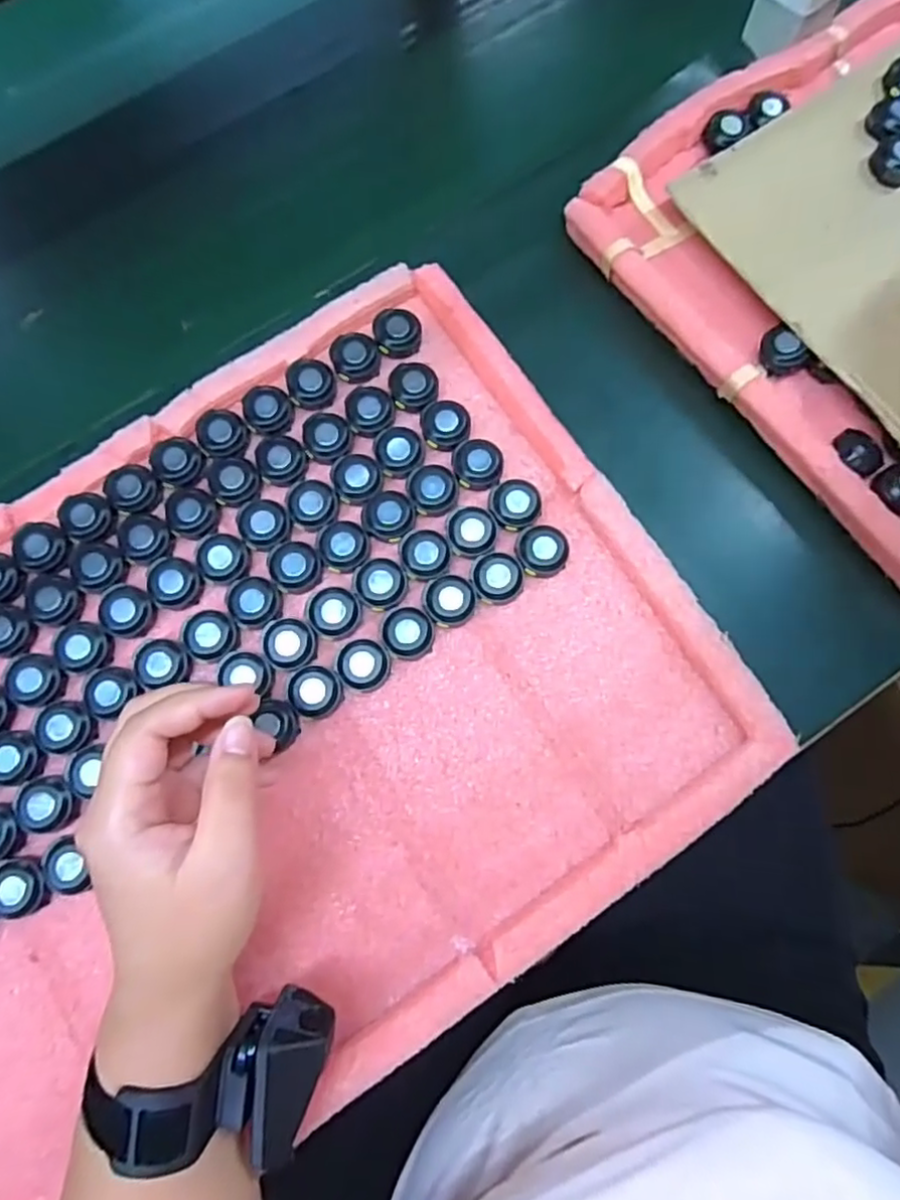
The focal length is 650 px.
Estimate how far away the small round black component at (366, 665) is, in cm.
36.5
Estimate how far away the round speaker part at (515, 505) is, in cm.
38.1
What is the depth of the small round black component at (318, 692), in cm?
36.2
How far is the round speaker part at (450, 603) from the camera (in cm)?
37.3
